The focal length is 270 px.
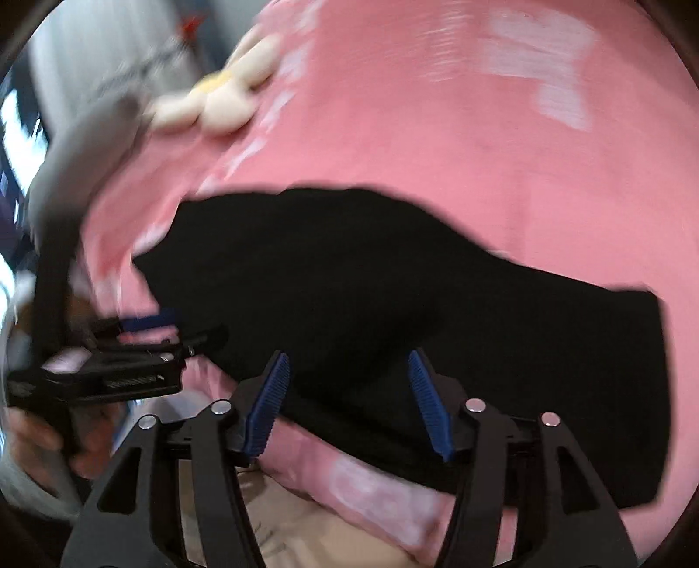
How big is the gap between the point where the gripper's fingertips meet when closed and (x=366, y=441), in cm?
6.3

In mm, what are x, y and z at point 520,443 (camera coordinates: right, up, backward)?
(51, -47, -58)

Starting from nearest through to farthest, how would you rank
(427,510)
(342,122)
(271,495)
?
(427,510), (271,495), (342,122)

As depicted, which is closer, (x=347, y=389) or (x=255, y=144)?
(x=347, y=389)

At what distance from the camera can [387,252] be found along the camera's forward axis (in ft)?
0.760

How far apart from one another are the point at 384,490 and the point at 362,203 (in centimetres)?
25.0

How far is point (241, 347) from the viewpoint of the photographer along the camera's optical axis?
0.695 feet

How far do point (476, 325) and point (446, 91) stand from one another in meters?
0.421

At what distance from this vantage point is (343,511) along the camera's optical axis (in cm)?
14.1

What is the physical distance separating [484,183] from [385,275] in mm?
240

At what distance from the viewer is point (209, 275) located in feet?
0.914

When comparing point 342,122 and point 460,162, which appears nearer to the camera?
point 460,162

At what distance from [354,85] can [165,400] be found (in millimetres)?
603

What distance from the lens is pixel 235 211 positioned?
330 mm

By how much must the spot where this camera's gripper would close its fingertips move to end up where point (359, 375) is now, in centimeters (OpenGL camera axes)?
(0.6, -2.3, -4.2)

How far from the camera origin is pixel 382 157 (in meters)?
0.396

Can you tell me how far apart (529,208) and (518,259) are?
9.8 centimetres

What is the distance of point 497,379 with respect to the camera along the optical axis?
0.146 meters

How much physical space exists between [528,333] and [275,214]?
0.278 m

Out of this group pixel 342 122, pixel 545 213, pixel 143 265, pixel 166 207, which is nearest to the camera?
pixel 545 213

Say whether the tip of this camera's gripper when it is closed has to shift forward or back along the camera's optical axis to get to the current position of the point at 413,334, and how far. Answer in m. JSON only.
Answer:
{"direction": "forward", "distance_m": 0.054}

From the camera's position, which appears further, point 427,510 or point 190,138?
point 190,138

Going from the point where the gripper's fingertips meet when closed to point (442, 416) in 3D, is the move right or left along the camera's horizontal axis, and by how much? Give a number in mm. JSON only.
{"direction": "right", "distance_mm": 28}

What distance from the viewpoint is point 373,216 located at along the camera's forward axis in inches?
9.99

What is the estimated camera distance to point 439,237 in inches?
9.13

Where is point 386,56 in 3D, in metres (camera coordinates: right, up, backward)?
(0.076, 0.459, -0.393)

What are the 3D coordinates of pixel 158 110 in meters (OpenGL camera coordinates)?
(-0.524, 0.481, -0.486)
